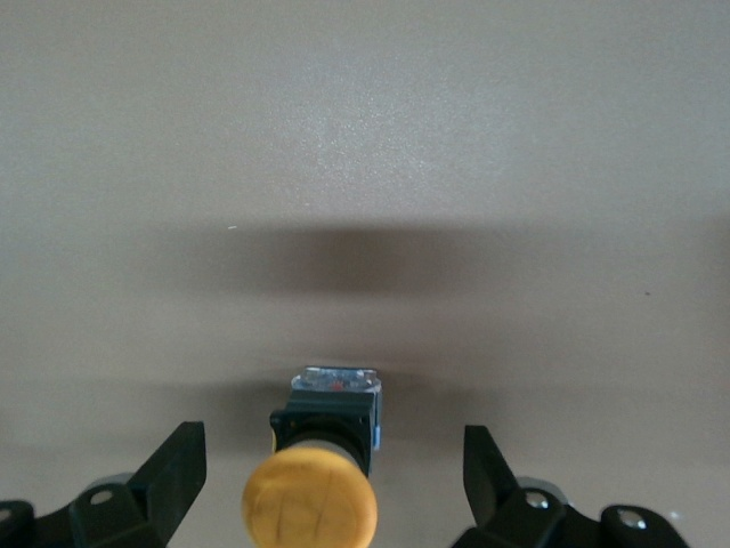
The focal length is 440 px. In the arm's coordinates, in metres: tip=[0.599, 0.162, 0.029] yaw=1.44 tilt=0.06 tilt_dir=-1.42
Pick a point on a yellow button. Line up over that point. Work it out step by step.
Yellow button: at (308, 499)
Spot straight below the gripper: (338, 436)
Offset right in the picture ≈ -0.004 m
Offset up in the picture ≈ 0.005 m (as if seen from straight overhead; perspective puts the point's pixel below the landing spot)
Picture right, in the arm's axes = (cos(yaw), sin(yaw)) = (cos(1.44), sin(1.44)) = (0.130, 0.991)
Picture up, in the arm's axes = (-sin(yaw), cos(yaw)) = (-0.991, 0.130)
Move = offset right * picture right + offset up * picture up = -0.004 * (0.130, 0.991) + 0.005 * (-0.991, 0.130) = (-0.005, -0.003) m
Target = tip + move = (0.599, 0.162) + (-0.005, -0.003) = (0.594, 0.159) m
Distance to move = sqrt((-0.005)^2 + (-0.003)^2) = 0.006 m
Lined up before the move (within 0.02 m)? 0.006 < 0.02, so yes
